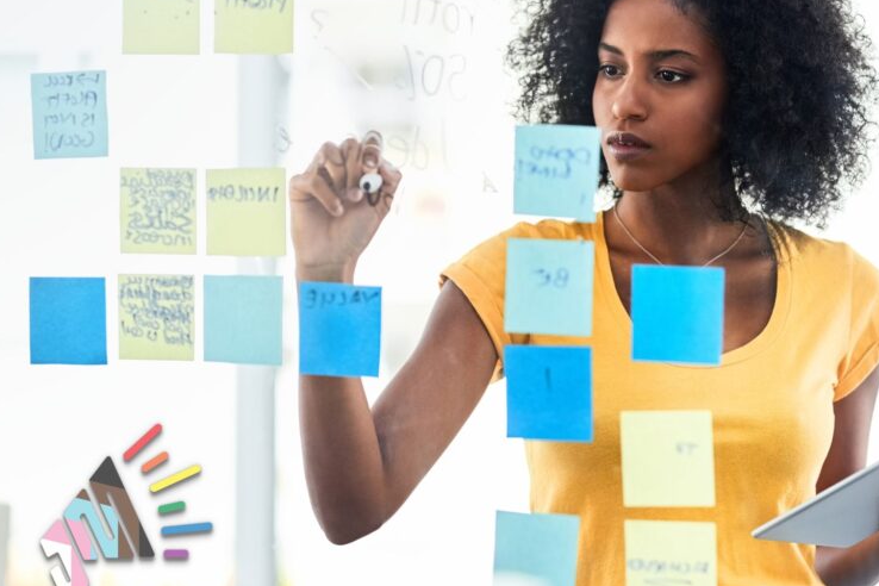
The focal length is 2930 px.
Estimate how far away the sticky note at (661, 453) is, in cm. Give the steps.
Edge pixels: (667, 410), (667, 507)
Real size ≈ 7.6 cm
Size in pixels = 507 − 410 = 97 px
Depth = focal length × real size ÷ size in pixels = 2930 × 7.6 ÷ 97 = 229.6 cm
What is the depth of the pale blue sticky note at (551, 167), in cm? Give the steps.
Edge pixels: (555, 124), (555, 218)
Real size ≈ 7.4 cm
Size in pixels = 218 − 124 = 94 px
Depth = focal length × real size ÷ size in pixels = 2930 × 7.4 ÷ 94 = 230.7 cm
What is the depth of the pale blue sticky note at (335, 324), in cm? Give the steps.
Edge pixels: (340, 283), (340, 377)
Real size ≈ 7.6 cm
Size in pixels = 377 − 283 = 94 px
Depth = focal length × real size ÷ size in pixels = 2930 × 7.6 ÷ 94 = 236.9 cm
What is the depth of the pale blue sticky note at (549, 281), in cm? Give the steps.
Edge pixels: (549, 239), (549, 335)
Real size ≈ 7.7 cm
Size in pixels = 335 − 239 = 96 px
Depth = focal length × real size ÷ size in pixels = 2930 × 7.7 ÷ 96 = 235.0 cm
